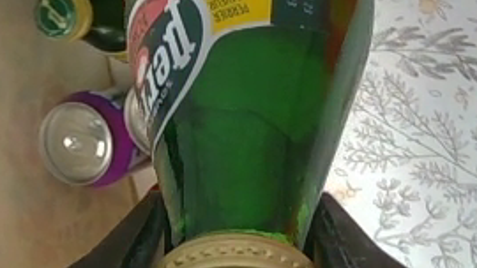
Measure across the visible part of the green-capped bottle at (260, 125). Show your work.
True size ≈ 3.9 cm
Edge pixels: (148, 130), (344, 123)
Apparent size = sqrt((344 - 148)^2 + (130 - 123)^2) = 196 px
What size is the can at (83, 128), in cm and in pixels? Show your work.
True size ≈ 6.3 cm
Edge pixels: (71, 95), (105, 185)
Apparent size = sqrt((105 - 71)^2 + (185 - 95)^2) = 96 px
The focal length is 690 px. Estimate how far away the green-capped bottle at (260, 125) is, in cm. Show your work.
Distance = focal length * true size / apparent size = 690 * 3.9 / 196 = 13.7 cm
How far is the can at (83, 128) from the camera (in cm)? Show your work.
Distance = focal length * true size / apparent size = 690 * 6.3 / 96 = 45.3 cm
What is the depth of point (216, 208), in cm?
11.6
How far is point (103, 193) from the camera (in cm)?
51.2
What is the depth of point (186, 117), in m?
0.125
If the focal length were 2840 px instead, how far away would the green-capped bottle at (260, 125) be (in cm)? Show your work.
Distance = focal length * true size / apparent size = 2840 * 3.9 / 196 = 56.5 cm
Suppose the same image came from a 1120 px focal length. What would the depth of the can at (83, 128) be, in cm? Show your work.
Distance = focal length * true size / apparent size = 1120 * 6.3 / 96 = 73.5 cm
